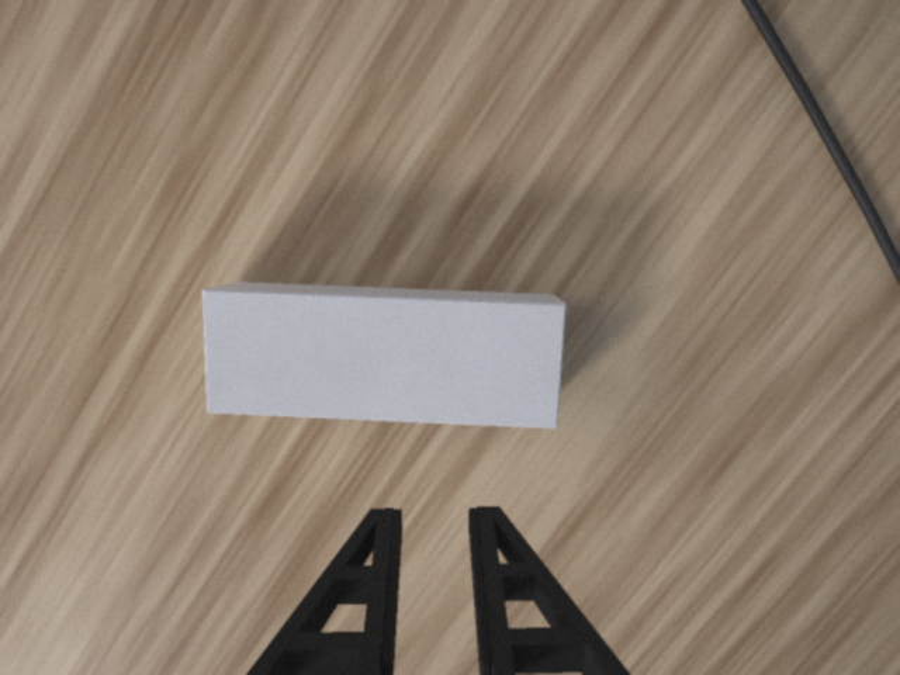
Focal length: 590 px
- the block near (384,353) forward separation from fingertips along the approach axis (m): 0.062
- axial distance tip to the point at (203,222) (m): 0.103
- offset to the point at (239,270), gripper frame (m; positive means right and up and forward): [-0.066, 0.021, 0.098]
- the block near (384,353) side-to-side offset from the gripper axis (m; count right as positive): -0.015
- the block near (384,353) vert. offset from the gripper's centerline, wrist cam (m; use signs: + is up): 0.007
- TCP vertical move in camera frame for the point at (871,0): up
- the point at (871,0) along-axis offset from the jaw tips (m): 0.109
